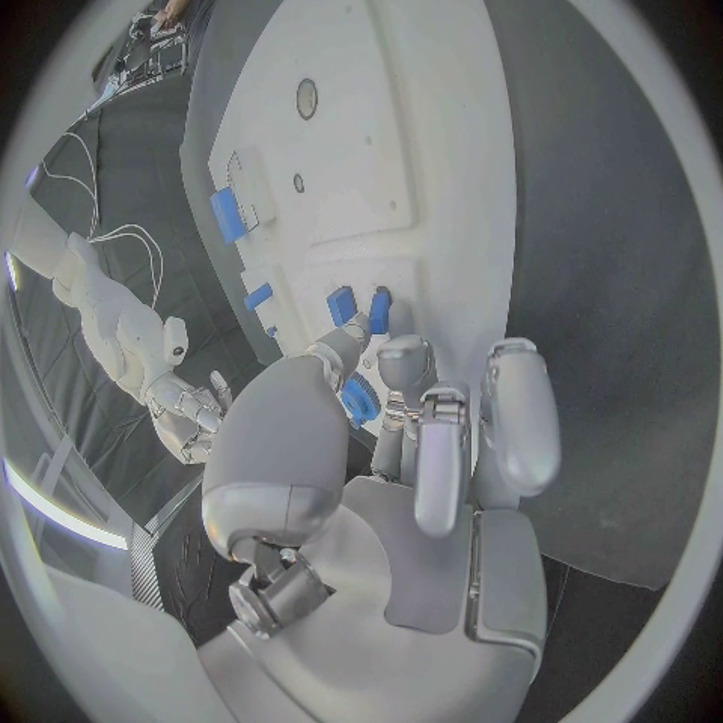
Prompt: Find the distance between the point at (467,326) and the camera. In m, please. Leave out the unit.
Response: 0.109

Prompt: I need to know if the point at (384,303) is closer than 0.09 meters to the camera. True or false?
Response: false

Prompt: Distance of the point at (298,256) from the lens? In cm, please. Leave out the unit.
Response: 18.7

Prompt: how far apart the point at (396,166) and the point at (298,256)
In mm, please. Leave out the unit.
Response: 132

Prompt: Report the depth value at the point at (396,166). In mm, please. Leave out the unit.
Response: 84

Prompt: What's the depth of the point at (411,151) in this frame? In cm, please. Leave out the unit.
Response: 7.9

